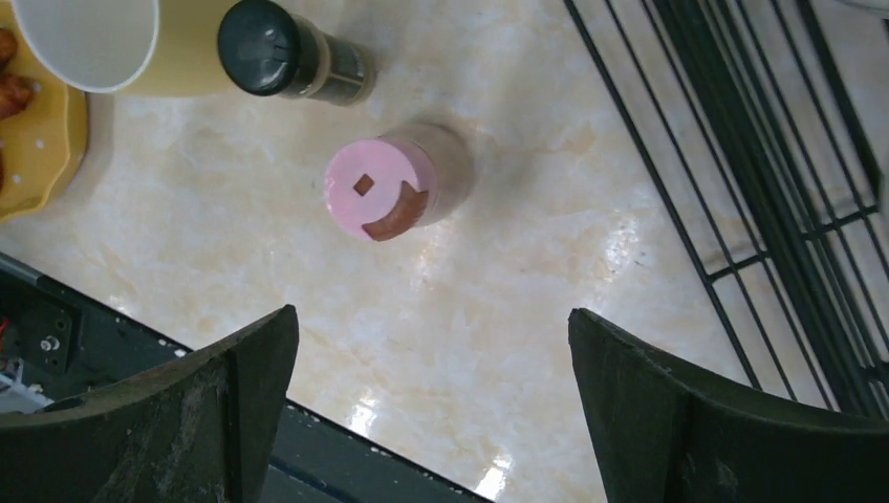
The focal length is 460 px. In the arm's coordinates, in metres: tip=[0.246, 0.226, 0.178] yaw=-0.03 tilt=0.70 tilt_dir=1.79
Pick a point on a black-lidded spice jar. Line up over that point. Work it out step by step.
Black-lidded spice jar: pixel (282, 58)
Where the gripper would land: (485, 238)
Gap right in the picture: about -0.080 m
Gap up in the picture: about 0.094 m
Picture right, in the arm's axes = (cos(yaw), sin(yaw)) = (cos(-0.03), sin(-0.03)) = (1.000, -0.030)
Picture up, in the arm's axes = (-sin(yaw), cos(yaw)) = (0.030, 1.000)
Move = gap right * picture right + gap up * picture up = -0.080 * (1.000, -0.030) + 0.094 * (0.030, 1.000) = (-0.077, 0.096) m
Target = tip + move = (0.246, 0.226) + (-0.077, 0.096) = (0.169, 0.322) m
Length of the move = sqrt((-0.077)^2 + 0.096^2) = 0.123 m
Lined up already (within 0.02 m)? 0.123 >= 0.02, so no
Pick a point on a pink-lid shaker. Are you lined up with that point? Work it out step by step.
Pink-lid shaker: pixel (399, 177)
Where the gripper would land: (485, 238)
Gap right in the picture: about -0.027 m
Gap up in the picture: about 0.042 m
Picture right, in the arm's axes = (cos(yaw), sin(yaw)) = (cos(-0.03), sin(-0.03)) = (1.000, -0.030)
Picture up, in the arm's axes = (-sin(yaw), cos(yaw)) = (0.030, 1.000)
Move = gap right * picture right + gap up * picture up = -0.027 * (1.000, -0.030) + 0.042 * (0.030, 1.000) = (-0.026, 0.043) m
Target = tip + move = (0.246, 0.226) + (-0.026, 0.043) = (0.220, 0.269) m
Length of the move = sqrt((-0.026)^2 + 0.043^2) = 0.050 m
Lined up (within 0.02 m)? 0.050 >= 0.02, so no
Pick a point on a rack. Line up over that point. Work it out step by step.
Rack: pixel (720, 72)
Where the gripper would land: (485, 238)
Gap right in the picture: about 0.132 m
Gap up in the picture: about 0.101 m
Picture right, in the arm's axes = (cos(yaw), sin(yaw)) = (cos(-0.03), sin(-0.03)) = (1.000, -0.030)
Picture up, in the arm's axes = (-sin(yaw), cos(yaw)) = (0.030, 1.000)
Move = gap right * picture right + gap up * picture up = 0.132 * (1.000, -0.030) + 0.101 * (0.030, 1.000) = (0.135, 0.097) m
Target = tip + move = (0.246, 0.226) + (0.135, 0.097) = (0.381, 0.323) m
Length of the move = sqrt(0.135^2 + 0.097^2) = 0.166 m
Lined up already (within 0.02 m)? 0.166 >= 0.02, so no
